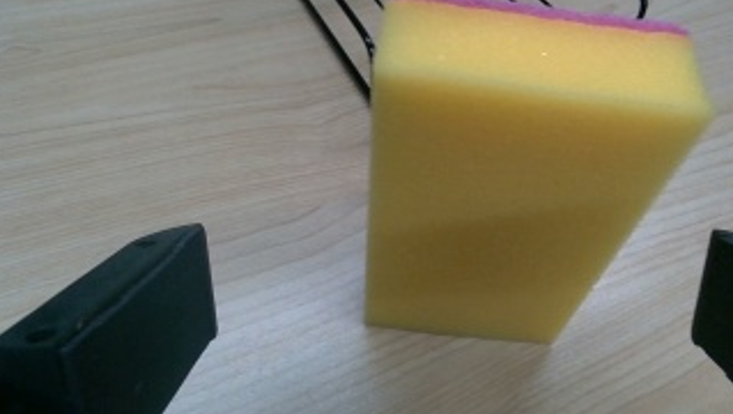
How far away from the viewer does the sponge at (525, 169) sit? Answer in cm.
11.2
Tell me the distance from the viewpoint to the surface at (373, 235). Answer in cm.
14.0
dist the surface at (1, 247) to the sponge at (525, 169)? Answer in cm.
19.6
From the camera, how far is the surface at (233, 104)? Answer in cm.
25.2
How far does the camera sit from the surface at (626, 70)? Answer in cm.
9.9
From the camera's point of view, is the surface at (720, 330) or the surface at (253, 10) farther away?
surface at (253, 10)
